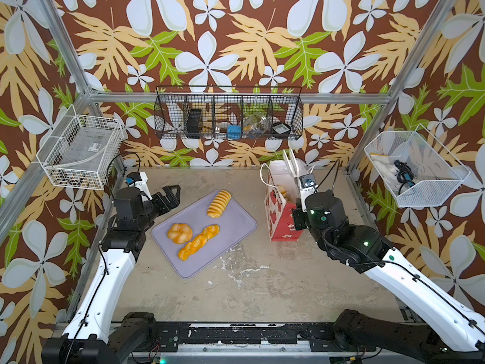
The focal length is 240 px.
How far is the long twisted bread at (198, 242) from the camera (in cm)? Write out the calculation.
Actual size ≈ 20.3 cm
Endpoints: (179, 259), (217, 224)
Apparent size = √((217 - 179)² + (259 - 224)²) = 52 px
Distance = focal length × actual size / apparent size = 240 × 20.3 / 52 = 93.7 cm
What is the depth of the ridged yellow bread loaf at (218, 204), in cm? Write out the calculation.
Actual size ≈ 14.6 cm
Endpoints: (210, 217), (227, 190)
Apparent size = √((227 - 210)² + (217 - 190)²) = 32 px
Distance = focal length × actual size / apparent size = 240 × 14.6 / 32 = 109.5 cm
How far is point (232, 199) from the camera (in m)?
1.091
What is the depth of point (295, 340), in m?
0.752
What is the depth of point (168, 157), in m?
1.240
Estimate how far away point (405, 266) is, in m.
0.437
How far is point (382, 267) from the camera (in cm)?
43.7
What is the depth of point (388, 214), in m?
0.994
